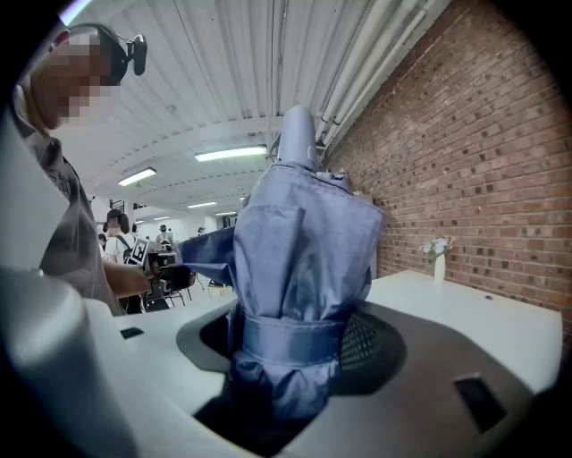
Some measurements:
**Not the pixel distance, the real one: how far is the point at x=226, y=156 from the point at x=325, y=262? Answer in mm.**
2473mm.

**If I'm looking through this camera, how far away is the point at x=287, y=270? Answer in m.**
0.064m.

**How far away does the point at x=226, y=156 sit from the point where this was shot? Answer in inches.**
76.6in.

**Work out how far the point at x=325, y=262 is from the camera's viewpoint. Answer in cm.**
6.8cm.

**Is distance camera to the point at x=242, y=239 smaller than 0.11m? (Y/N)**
Y.

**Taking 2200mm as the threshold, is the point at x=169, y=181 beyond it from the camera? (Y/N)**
Y.

